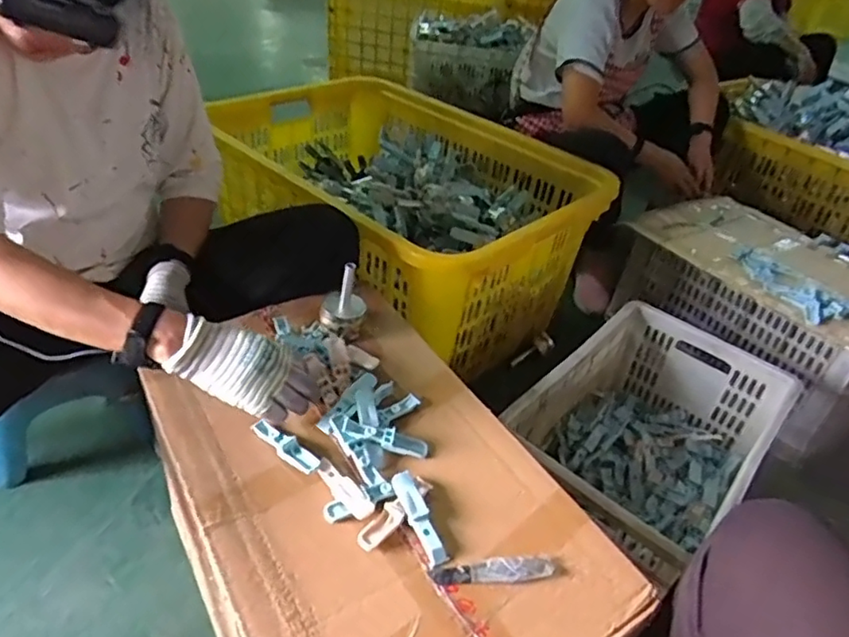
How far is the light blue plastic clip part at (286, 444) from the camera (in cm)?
68.8
